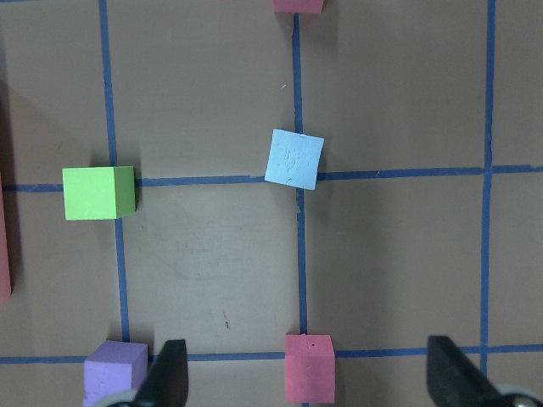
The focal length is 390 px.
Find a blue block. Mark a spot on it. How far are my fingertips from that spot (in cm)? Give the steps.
Where the fingertips would meet: pixel (304, 345), depth: about 16.0 cm
Blue block: pixel (294, 153), depth: about 45.9 cm
Ahead = object depth - fingertip depth = 45.9 - 16.0 = 29.9 cm
Right of the fingertips: about 1.1 cm
Down from the fingertips: about -11.7 cm
Distance = sqrt(ahead^2 + right^2 + down^2) = sqrt(29.9^2 + 1.1^2 + (-11.7)^2) = 32.1 cm
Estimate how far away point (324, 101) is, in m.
0.509
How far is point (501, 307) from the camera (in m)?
0.522
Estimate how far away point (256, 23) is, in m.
0.504
